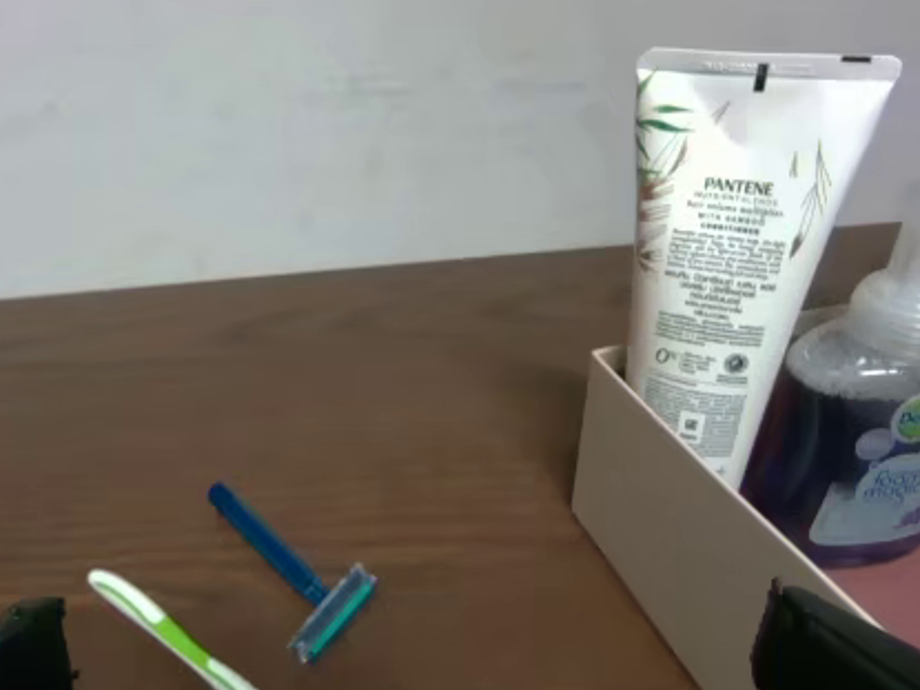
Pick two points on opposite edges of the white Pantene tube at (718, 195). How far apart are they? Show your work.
Real size ≈ 12.6 cm
Edge pixels: (641, 395), (774, 54)
Size in the image = √((774 - 641)² + (395 - 54)²) = 366 px
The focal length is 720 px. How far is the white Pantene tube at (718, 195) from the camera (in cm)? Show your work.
Depth = focal length · real size / size in the image = 720 · 12.6 / 366 = 24.8 cm
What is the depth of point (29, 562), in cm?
33.7
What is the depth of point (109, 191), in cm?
55.2
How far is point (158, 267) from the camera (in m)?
0.590
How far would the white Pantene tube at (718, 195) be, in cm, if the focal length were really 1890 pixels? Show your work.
Depth = focal length · real size / size in the image = 1890 · 12.6 / 366 = 65.1 cm
